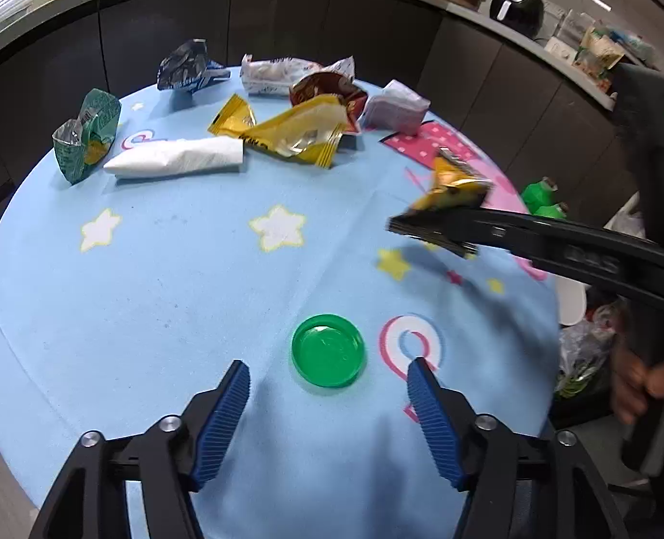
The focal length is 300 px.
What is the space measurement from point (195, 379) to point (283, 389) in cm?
4.5

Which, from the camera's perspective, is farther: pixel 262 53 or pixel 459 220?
pixel 262 53

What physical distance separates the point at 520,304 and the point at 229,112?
295 mm

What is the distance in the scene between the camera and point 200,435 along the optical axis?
6.6 centimetres

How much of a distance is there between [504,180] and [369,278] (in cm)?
23.8

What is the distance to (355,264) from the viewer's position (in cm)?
18.5

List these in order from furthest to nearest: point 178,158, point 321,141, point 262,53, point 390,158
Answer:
point 262,53, point 390,158, point 321,141, point 178,158

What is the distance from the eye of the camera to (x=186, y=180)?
20.5cm

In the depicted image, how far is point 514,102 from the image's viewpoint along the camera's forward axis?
96.6 cm

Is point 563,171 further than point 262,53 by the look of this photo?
Yes

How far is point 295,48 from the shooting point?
2.482ft

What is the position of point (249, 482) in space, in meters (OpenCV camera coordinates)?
(-0.038, 0.095, 0.105)

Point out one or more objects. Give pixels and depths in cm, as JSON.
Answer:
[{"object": "blue tablecloth", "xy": [155, 306], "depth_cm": 14.5}, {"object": "green lid", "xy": [328, 356], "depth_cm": 14.5}]

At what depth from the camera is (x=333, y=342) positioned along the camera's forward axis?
15.0 cm

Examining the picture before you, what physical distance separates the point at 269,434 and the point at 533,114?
1419 mm

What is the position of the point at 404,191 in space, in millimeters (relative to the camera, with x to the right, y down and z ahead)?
(60, -66, 237)

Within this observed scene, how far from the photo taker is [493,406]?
0.474 ft

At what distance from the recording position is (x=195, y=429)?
67 millimetres
